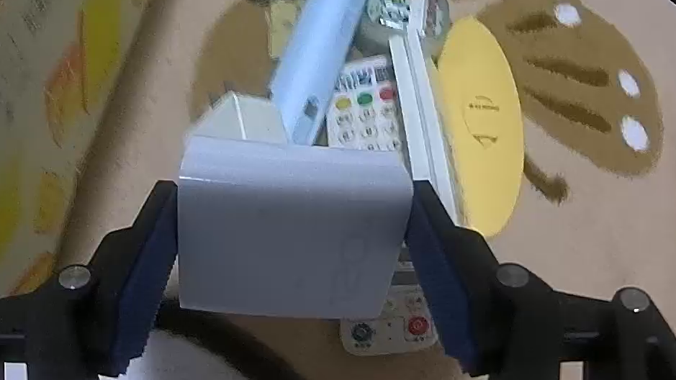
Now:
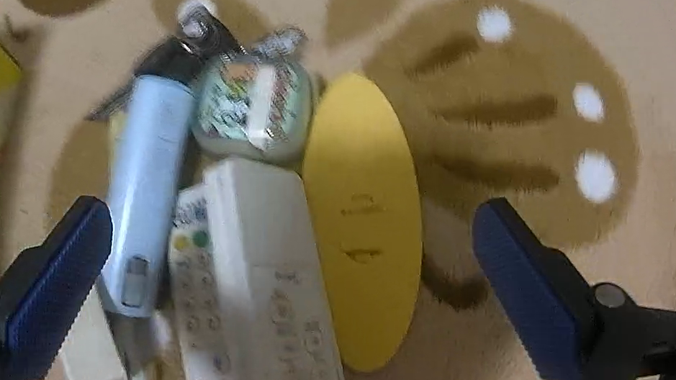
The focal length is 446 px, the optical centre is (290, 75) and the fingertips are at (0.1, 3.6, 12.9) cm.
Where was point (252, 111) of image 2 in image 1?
[411, 15]
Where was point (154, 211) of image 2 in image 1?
[332, 67]
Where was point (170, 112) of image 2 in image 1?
out of view
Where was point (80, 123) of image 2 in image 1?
[240, 0]
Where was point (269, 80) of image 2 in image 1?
out of view
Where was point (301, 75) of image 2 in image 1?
[445, 2]
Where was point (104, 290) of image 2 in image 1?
[281, 120]
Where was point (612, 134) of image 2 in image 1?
[644, 110]
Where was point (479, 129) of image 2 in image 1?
[558, 78]
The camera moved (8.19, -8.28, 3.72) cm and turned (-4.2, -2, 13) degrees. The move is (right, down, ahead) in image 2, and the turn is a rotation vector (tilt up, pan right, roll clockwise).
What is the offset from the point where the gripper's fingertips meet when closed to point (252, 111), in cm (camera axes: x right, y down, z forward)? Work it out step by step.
Match in image 1: (411, 15)
Lens distortion: small
With the camera's turn undone = (411, 15) rotated by (4.2, 2, -13) degrees = (409, -47)
Shift in y = -47 - 111 = -158 px
Pixels from centre = -47 - 75 = -122 px
Depth = (focal length * move down - pixels from centre * move ahead) / shift = (446 * (-8.28) - (-122) * 3.72) / (-158) = (-3692.88 - (-453.84)) / (-158) = -3239.04 / (-158) = 20.5 cm
Right of the camera = (x - centre x) * depth / focal length = (252 - 290) * 20.5 / 446 = -1.7 cm
Down from the camera = (y - centre y) * depth / focal length = (111 - 75) * 20.5 / 446 = 1.7 cm
From the fingertips = (right, down, depth) - fingertips = (-1.7, 1.7, 20.5) - (0.1, 3.6, 12.9) = (-1.8, -1.9, 7.6) cm
If I closed now, would that point be between the fingertips? no
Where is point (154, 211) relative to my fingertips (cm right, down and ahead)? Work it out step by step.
Match in image 1: (332, 67)
Lens distortion: small
With the camera's turn undone = (332, 67) rotated by (4.2, 2, -13) degrees = (341, 23)
Shift in y = 23 - 211 = -188 px
Pixels from centre = 23 - 75 = -52 px
Depth = (focal length * move down - pixels from centre * move ahead) / shift = (446 * (-8.28) - (-52) * 3.72) / (-188) = (-3692.88 - (-193.44)) / (-188) = -3499.44 / (-188) = 18.6 cm
Right of the camera ≈ -6.1 cm
Down from the camera ≈ 6.1 cm
From the fingertips = (right, down, depth) - fingertips = (-6.1, 6.1, 18.6) - (0.1, 3.6, 12.9) = (-6.2, 2.5, 5.7) cm
If I closed now, would that point be between the fingertips? no
